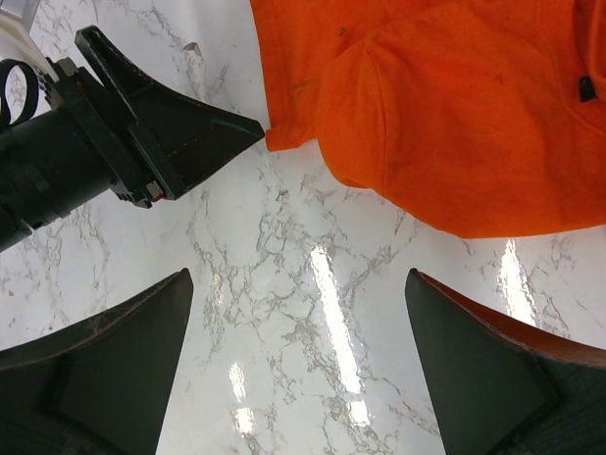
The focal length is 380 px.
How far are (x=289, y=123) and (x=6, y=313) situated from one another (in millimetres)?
449

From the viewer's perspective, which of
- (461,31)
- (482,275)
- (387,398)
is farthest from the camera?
(387,398)

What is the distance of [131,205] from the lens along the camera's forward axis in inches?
15.31

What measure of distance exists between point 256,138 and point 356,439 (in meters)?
0.245

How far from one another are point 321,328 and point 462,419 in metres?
0.216

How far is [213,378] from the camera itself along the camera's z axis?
35.5cm

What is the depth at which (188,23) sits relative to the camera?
0.354 meters

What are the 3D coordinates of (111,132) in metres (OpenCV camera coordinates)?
(-0.109, -0.054, 0.216)

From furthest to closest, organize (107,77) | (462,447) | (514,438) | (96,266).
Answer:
1. (96,266)
2. (107,77)
3. (462,447)
4. (514,438)

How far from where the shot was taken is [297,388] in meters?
0.321

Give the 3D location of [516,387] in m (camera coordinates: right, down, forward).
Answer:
(0.041, 0.031, 0.074)

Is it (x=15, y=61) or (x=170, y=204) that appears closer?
(x=15, y=61)

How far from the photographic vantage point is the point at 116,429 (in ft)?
0.294

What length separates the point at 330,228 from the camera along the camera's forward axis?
30.5 centimetres

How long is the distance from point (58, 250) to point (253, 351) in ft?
0.891

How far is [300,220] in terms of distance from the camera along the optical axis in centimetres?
31.5

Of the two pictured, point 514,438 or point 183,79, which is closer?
point 514,438

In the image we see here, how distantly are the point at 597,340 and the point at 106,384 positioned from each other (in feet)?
0.908

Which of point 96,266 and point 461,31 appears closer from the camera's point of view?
point 461,31

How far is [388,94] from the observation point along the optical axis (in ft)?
0.780

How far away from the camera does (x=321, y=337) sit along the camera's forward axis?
31.1 cm

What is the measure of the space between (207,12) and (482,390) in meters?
0.371

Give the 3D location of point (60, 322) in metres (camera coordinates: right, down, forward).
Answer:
(-0.282, 0.110, 0.439)
